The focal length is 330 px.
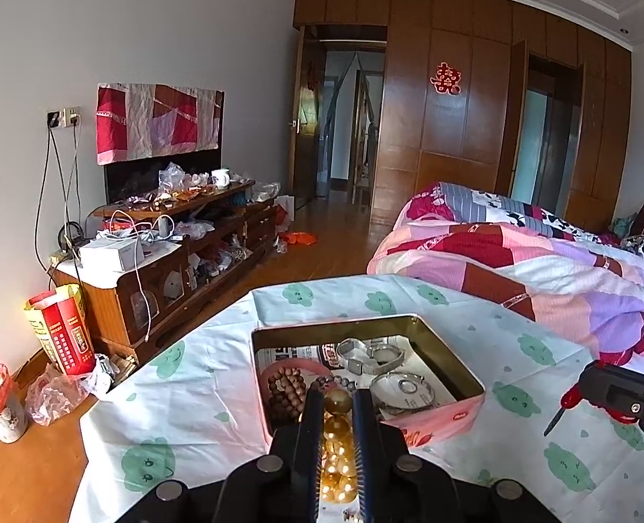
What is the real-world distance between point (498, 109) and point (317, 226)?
2078mm

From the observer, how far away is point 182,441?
219 mm

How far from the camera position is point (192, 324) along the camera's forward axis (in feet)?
4.59

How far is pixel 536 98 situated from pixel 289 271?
11.318ft

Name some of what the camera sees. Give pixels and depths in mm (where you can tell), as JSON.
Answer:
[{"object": "open tin", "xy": [454, 367], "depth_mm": 299}, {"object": "dark wooden bead bracelet", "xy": [286, 389]}, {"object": "silver watch band", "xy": [369, 354]}]

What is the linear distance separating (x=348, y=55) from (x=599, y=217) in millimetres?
3397

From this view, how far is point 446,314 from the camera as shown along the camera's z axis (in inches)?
17.82

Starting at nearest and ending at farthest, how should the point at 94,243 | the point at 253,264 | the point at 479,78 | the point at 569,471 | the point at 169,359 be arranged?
the point at 569,471
the point at 169,359
the point at 94,243
the point at 253,264
the point at 479,78

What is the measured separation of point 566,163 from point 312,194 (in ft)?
9.66

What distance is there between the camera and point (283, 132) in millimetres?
3006

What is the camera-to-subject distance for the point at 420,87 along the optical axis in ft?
8.84

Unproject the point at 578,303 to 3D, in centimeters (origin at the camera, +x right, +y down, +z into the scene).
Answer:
(60.2, 7.3, 59.8)

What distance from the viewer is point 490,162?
107.47 inches

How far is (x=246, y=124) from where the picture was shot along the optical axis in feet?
7.65

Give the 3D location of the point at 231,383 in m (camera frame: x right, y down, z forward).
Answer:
(-0.091, 0.118, 0.301)

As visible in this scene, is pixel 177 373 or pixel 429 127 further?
pixel 429 127

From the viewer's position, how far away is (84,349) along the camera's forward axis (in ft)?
3.24

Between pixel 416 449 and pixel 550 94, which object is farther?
pixel 550 94
